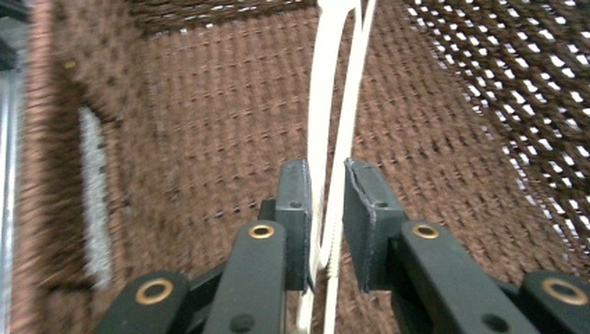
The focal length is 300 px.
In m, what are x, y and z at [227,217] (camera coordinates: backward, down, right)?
(-0.205, 0.034, -0.046)

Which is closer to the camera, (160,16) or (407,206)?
(407,206)

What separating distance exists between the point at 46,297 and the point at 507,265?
0.240 metres

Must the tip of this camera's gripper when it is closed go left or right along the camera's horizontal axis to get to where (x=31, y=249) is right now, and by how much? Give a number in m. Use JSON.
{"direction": "left", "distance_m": 0.084}

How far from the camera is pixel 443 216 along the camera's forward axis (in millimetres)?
210

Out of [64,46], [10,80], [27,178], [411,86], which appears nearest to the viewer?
[27,178]

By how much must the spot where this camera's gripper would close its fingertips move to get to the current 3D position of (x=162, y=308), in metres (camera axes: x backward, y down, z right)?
(0.061, 0.017, -0.033)

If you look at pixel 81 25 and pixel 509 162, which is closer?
pixel 81 25

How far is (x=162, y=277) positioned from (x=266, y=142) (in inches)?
6.89

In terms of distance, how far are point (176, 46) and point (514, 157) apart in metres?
0.293

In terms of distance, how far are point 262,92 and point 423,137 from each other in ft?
0.441

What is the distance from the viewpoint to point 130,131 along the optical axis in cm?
17.5

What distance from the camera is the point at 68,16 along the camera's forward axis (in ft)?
0.447

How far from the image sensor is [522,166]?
0.734ft

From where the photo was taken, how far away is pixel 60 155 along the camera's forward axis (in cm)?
10.7

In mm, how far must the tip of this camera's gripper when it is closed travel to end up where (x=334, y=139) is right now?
125

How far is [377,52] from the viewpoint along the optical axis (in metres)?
0.272

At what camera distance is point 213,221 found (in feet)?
0.668

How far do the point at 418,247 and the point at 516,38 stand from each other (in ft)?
0.687

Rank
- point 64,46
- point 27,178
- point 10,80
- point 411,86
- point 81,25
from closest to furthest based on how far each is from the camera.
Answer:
point 27,178 < point 64,46 < point 81,25 < point 411,86 < point 10,80

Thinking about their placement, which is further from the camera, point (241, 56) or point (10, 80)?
point (10, 80)

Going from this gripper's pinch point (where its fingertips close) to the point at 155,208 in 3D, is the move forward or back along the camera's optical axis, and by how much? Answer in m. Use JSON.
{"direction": "forward", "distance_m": 0.069}

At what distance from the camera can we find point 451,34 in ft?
0.836

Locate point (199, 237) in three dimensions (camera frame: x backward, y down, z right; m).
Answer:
(-0.199, 0.046, -0.063)

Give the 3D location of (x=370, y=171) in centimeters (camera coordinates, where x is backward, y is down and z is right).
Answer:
(-9.6, 0.1, 2.4)

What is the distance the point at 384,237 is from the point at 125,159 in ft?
0.468

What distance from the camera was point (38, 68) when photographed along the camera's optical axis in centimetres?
10.9
